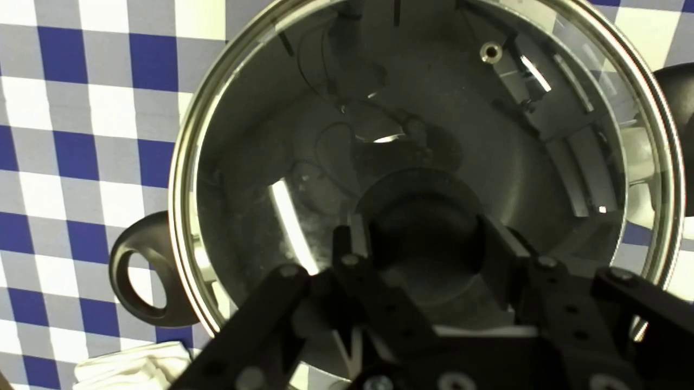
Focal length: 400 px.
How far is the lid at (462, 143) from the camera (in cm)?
19.1
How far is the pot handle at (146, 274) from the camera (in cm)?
27.8
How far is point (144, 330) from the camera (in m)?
0.411
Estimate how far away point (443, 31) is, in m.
0.186
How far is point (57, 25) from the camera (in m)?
0.326
